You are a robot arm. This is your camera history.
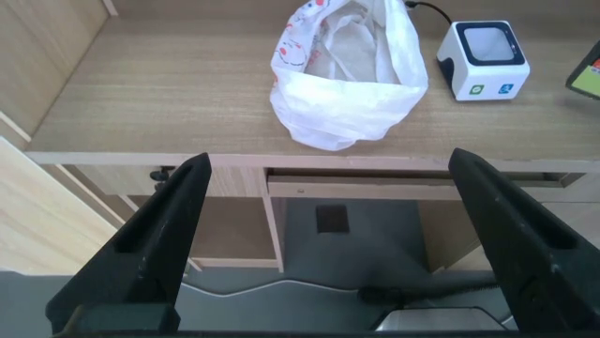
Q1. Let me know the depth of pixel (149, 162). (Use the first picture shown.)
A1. 43.0 cm

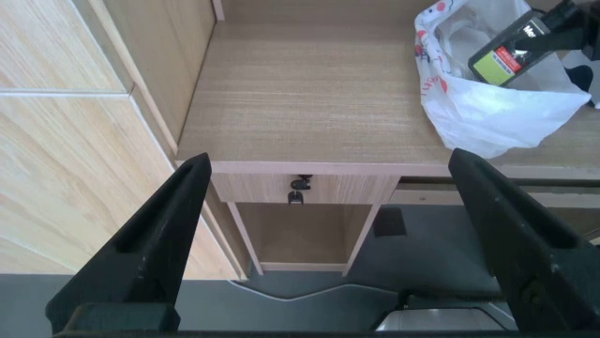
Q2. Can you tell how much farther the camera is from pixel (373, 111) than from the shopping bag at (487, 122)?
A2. 8.4 cm

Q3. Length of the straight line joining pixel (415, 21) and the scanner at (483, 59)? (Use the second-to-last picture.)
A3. 20.8 cm

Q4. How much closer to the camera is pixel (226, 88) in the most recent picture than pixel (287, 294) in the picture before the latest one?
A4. 52.4 cm

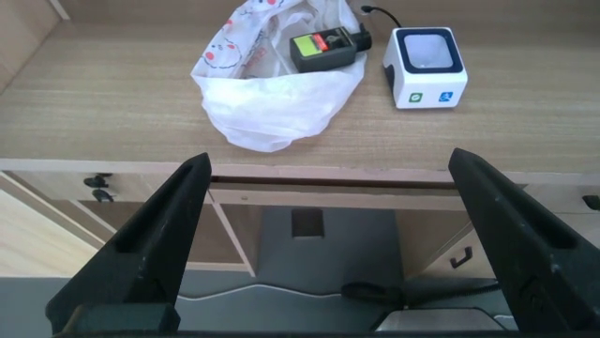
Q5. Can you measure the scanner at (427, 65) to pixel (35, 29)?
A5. 65.7 cm

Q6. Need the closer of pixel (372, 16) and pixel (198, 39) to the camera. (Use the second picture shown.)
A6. Pixel (198, 39)

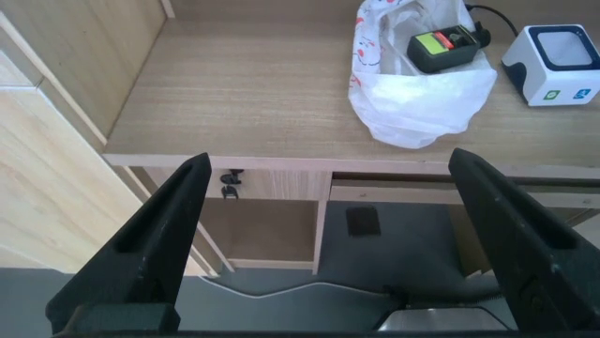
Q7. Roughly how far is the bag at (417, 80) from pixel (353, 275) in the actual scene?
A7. 80.6 cm

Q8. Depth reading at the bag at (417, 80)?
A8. 36.8 cm

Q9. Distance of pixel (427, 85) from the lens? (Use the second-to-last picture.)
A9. 43.7 cm

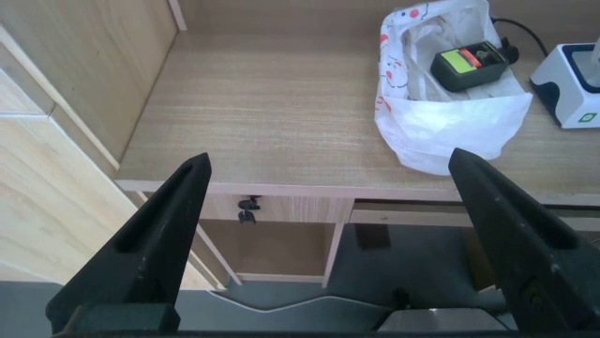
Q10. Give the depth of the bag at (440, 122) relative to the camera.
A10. 34.5 cm

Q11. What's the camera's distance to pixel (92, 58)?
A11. 35.5 cm

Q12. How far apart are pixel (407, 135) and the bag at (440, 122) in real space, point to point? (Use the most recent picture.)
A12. 3.8 cm

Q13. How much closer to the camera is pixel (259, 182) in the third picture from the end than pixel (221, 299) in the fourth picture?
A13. 48.7 cm

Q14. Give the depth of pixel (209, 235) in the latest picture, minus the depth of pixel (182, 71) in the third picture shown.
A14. 15.2 cm

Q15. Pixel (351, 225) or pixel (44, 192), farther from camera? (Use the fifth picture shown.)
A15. Pixel (351, 225)

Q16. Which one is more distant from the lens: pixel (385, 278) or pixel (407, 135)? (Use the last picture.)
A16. Pixel (385, 278)

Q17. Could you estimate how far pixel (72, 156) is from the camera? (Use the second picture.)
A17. 41.5 cm

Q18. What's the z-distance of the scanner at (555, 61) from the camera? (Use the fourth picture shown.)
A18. 44.4 cm

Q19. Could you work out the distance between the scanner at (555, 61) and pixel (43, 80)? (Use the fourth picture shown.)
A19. 65.6 cm

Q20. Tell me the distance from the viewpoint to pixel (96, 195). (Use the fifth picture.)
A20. 44.5 cm

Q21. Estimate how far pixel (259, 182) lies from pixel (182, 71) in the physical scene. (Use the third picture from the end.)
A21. 22.6 cm

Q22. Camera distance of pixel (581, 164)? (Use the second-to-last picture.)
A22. 41.7 cm

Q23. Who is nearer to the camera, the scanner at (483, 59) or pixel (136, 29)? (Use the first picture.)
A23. The scanner at (483, 59)

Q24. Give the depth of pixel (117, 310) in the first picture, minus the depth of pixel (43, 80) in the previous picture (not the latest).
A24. -27.3 cm

